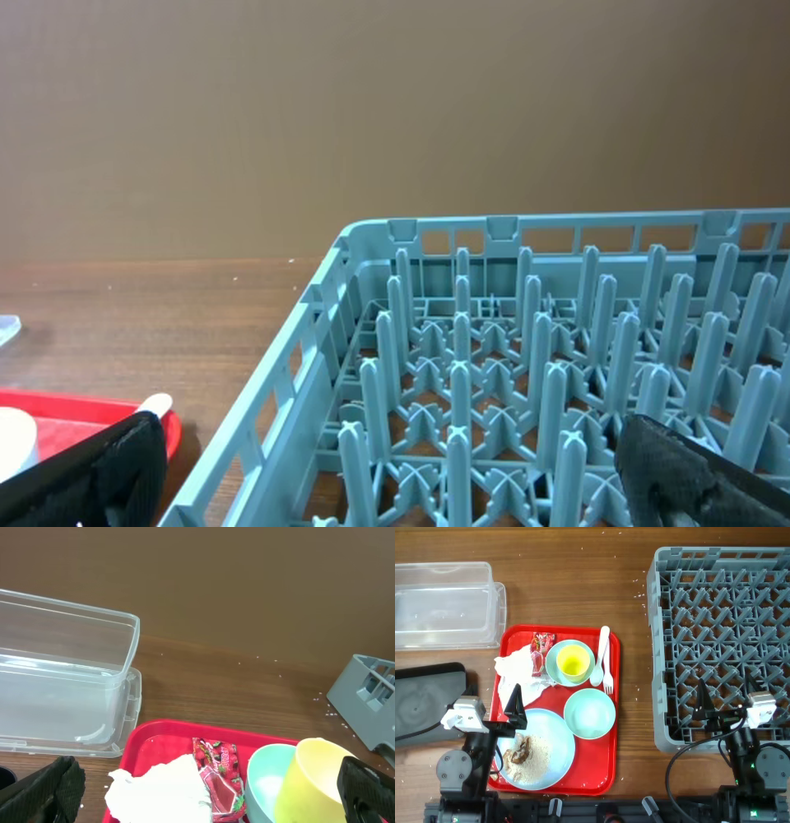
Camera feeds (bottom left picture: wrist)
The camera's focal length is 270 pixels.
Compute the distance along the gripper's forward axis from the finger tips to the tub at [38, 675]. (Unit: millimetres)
262 millimetres
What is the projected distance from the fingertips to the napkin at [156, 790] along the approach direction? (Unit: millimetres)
122 millimetres
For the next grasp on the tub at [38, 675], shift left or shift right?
left
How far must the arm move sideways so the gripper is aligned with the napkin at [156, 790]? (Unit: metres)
left 0.05 metres
